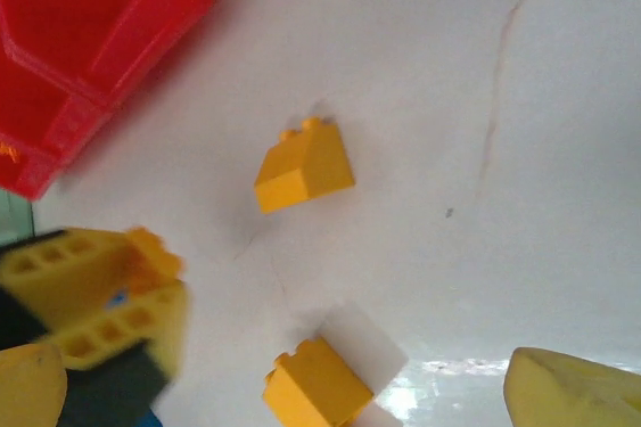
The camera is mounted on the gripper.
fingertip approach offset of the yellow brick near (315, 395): 77mm
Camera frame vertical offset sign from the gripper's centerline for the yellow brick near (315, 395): down
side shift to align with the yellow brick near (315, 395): right 15mm
